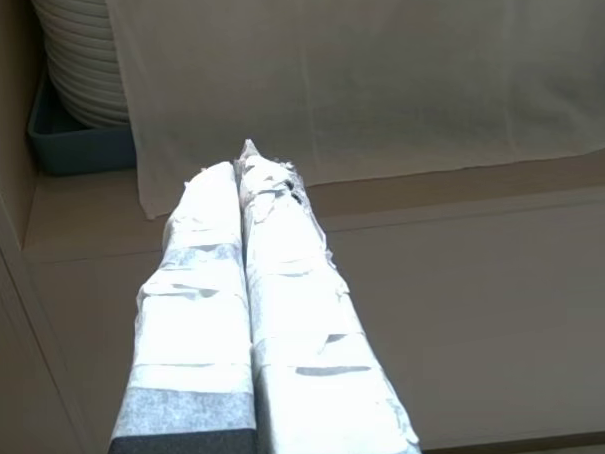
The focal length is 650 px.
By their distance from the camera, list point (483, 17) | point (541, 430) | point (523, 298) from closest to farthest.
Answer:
point (483, 17)
point (523, 298)
point (541, 430)

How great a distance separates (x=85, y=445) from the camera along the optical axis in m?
0.616

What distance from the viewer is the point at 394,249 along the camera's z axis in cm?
50.5

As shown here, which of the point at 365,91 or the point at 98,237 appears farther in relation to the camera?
the point at 365,91

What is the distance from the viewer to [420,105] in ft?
1.674

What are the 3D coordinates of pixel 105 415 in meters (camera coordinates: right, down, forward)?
(-0.186, 0.178, 0.590)

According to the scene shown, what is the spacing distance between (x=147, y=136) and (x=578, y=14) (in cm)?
32.2

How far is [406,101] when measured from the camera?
1.670ft

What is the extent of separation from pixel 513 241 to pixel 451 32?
0.163 metres

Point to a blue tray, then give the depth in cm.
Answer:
(72, 141), 48.9 cm

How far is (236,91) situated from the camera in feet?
1.575

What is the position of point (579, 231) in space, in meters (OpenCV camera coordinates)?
(0.203, 0.003, 0.529)

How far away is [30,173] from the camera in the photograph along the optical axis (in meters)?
0.486

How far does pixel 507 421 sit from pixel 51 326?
18.18 inches

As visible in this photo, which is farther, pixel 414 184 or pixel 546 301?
pixel 546 301

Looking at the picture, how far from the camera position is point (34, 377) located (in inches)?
21.02

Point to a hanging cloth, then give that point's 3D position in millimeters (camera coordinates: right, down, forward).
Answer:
[443, 2], at (96, -158, 473)

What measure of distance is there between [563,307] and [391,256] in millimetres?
173

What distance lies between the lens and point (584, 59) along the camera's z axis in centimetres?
51.2
